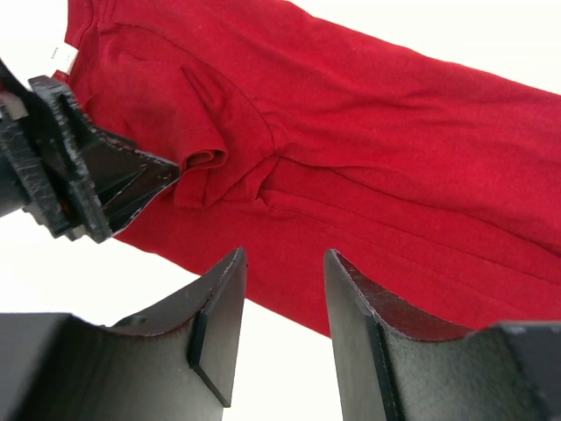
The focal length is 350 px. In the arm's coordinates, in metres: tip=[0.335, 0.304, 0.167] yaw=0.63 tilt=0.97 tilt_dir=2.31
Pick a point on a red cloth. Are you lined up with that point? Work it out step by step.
Red cloth: pixel (318, 136)
Spot straight below the gripper: (314, 250)
Gap right in the image: about 0.005 m
Gap up in the image: about 0.098 m
Image right, in the arm's axes = (cos(yaw), sin(yaw)) = (cos(0.63), sin(0.63)) = (0.808, 0.589)
Image up, in the arm's axes = (-sin(yaw), cos(yaw)) = (-0.589, 0.808)
Move = gap right * image right + gap up * image up = 0.005 * (0.808, 0.589) + 0.098 * (-0.589, 0.808) = (-0.054, 0.082) m
New position = tip + move = (0.335, 0.304) + (-0.054, 0.082) = (0.281, 0.386) m
Distance to move = sqrt((-0.054)^2 + 0.082^2) = 0.098 m
Lined up (within 0.02 m)? 0.098 >= 0.02, so no
